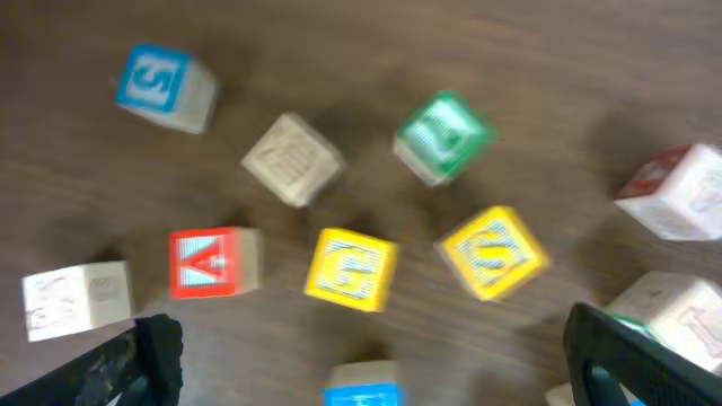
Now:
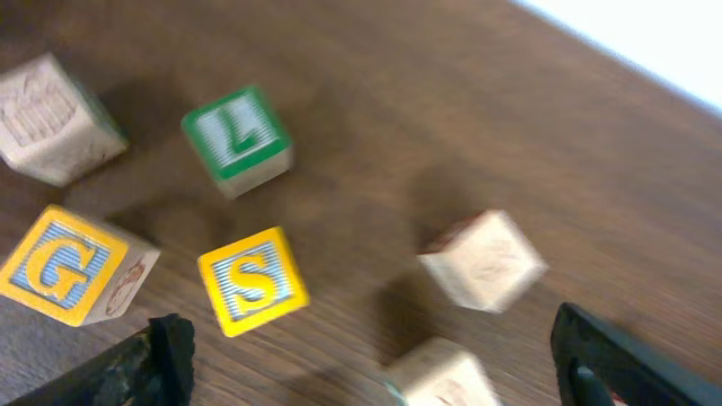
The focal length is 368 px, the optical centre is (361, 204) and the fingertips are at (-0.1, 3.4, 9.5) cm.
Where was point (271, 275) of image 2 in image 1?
[507, 245]
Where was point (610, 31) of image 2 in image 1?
out of view
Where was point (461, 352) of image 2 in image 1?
[695, 280]
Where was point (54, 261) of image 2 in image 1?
[342, 267]
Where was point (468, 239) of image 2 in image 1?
[680, 177]
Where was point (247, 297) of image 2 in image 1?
[492, 266]
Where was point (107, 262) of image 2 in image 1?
[379, 261]
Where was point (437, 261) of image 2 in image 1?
[643, 203]
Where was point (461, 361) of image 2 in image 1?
[699, 288]
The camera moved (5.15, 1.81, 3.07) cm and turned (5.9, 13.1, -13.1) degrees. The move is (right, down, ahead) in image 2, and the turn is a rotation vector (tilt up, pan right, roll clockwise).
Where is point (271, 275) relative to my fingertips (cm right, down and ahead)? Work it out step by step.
Match in image 1: (507, 245)
Lens distortion: small
Corrected for the turn = (507, 245) rotated by (-5.9, -13.1, 13.1) degrees = (402, 302)
Disparity in x = 402 - 271 = 131 px
Pixels from centre = 402 - 361 = 41 px
Depth = (focal length * move right - pixels from centre * move ahead) / disparity = (368 * 5.15 - 41 * 3.07) / 131 = (1895.2 - 125.87) / 131 = 1769.33 / 131 = 13.5 cm
Right of the camera = (x - centre x) * depth / focal length = (271 - 361) * 13.5 / 368 = -3.3 cm
Down from the camera = (y - centre y) * depth / focal length = (275 - 204) * 13.5 / 368 = 2.6 cm
Offset = (right, down, depth) - fingertips = (-3.3, 2.6, 13.5) - (-0.1, 3.4, 9.5) = (-3.2, -0.8, 4.0) cm
Between the fingers? no
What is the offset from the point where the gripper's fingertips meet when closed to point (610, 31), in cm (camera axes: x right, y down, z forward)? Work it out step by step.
Match in image 1: out of view, so can't triangulate
Depth ≈ 21.8 cm
Right of the camera ≈ 15.0 cm
Down from the camera ≈ -10.4 cm
Offset = (right, down, depth) - fingertips = (15.0, -10.4, 21.8) - (-0.1, 3.4, 9.5) = (15.1, -13.8, 12.3) cm
Between the fingers? no
